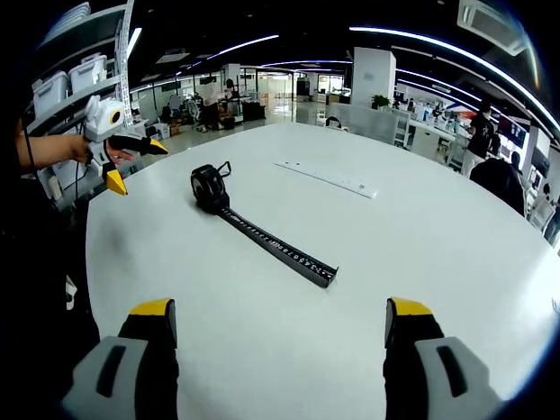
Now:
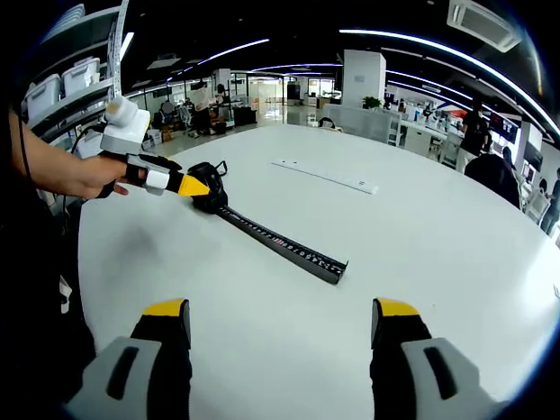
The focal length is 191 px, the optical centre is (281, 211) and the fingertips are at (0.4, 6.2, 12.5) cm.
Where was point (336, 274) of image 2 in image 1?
[327, 279]
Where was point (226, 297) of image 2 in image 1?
[222, 297]
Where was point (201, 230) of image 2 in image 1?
[203, 230]
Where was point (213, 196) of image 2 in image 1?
[216, 198]
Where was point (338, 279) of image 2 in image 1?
[327, 284]
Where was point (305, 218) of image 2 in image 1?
[303, 222]
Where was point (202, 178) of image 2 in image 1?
[204, 180]
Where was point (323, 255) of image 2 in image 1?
[315, 259]
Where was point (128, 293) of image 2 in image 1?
[132, 289]
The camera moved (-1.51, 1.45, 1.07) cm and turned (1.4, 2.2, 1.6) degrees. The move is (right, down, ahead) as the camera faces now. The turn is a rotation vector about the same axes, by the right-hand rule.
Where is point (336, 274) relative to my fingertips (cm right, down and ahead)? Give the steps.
Same point in image 1: (327, 279)
Lens distortion: too large to triangulate
Depth by eye ≈ 21.5 cm
Right of the camera ≈ 6.7 cm
Down from the camera ≈ 7.7 cm
Offset = (right, down, depth) - fingertips = (6.7, 7.7, 21.5) - (0.4, 6.2, 12.5) = (6.3, 1.5, 9.0) cm
Is that point where the fingertips would close? no
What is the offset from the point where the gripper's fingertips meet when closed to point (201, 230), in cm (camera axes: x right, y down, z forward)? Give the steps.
Same point in image 1: (203, 230)
Lens distortion: small
With the camera's turn undone = (203, 230) rotated by (-1.4, -2.2, -1.6) degrees = (195, 237)
Parallax in y = 237 - 230 = 7 px, too small to triangulate
Depth by eye ≈ 30.4 cm
Right of the camera ≈ -13.8 cm
Down from the camera ≈ 3.2 cm
Offset = (right, down, depth) - fingertips = (-13.8, 3.2, 30.4) - (0.4, 6.2, 12.5) = (-14.2, -3.0, 17.9) cm
Is that point where the fingertips would close? no
